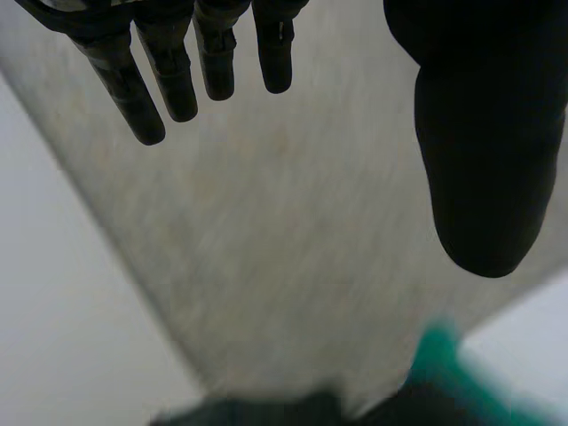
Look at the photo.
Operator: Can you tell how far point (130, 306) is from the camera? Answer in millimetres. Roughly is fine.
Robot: 528
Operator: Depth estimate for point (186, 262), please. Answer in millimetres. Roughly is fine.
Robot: 543
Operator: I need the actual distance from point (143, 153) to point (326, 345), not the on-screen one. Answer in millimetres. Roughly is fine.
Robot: 414
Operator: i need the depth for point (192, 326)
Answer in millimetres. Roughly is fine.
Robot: 542
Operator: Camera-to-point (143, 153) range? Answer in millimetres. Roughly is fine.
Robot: 546
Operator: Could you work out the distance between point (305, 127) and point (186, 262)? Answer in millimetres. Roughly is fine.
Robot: 280
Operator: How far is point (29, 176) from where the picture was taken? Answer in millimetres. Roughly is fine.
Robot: 508
